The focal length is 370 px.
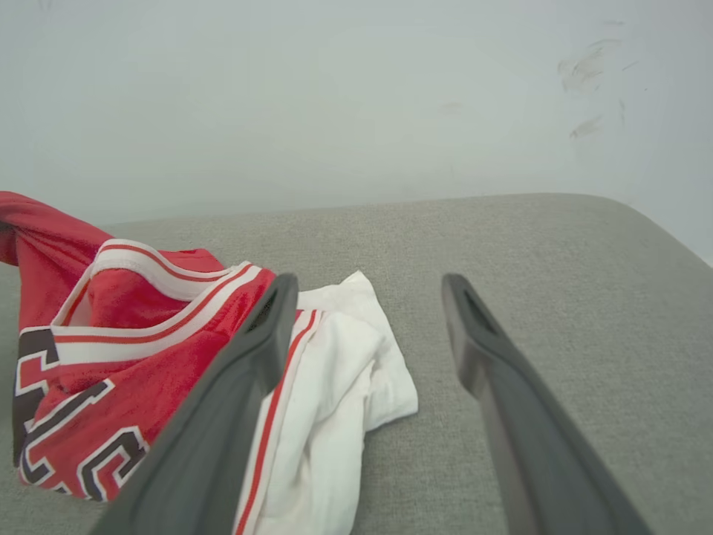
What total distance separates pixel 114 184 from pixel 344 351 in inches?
23.03

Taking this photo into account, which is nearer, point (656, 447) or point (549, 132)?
point (656, 447)

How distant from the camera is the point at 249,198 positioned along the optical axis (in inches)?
24.34

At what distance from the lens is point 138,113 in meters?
0.54

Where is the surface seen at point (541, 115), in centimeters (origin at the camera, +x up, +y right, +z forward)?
(23.1, 27.9, 53.3)

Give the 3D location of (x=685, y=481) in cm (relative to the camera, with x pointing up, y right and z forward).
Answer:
(-11.0, 16.8, 17.3)

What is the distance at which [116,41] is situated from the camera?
0.48 metres

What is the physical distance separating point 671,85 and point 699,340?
0.47 metres

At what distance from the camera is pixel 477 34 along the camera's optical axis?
0.47 metres

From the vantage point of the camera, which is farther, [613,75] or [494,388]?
[613,75]

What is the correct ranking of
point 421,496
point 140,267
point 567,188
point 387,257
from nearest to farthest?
point 421,496 → point 140,267 → point 387,257 → point 567,188

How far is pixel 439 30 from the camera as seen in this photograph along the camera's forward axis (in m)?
0.47

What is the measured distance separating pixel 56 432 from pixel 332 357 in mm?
138

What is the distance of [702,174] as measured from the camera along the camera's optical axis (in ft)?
1.90

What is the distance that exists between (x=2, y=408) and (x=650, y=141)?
829 millimetres

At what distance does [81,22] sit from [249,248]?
41.7 centimetres

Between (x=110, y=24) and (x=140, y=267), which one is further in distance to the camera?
(x=110, y=24)

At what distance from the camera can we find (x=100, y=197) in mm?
622

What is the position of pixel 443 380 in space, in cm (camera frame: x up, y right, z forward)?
(-7.1, 5.5, 22.8)

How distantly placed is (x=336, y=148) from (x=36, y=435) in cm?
49.7

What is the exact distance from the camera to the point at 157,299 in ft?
0.68

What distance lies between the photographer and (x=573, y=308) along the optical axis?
0.27 metres

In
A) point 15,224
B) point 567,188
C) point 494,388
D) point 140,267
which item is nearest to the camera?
point 494,388
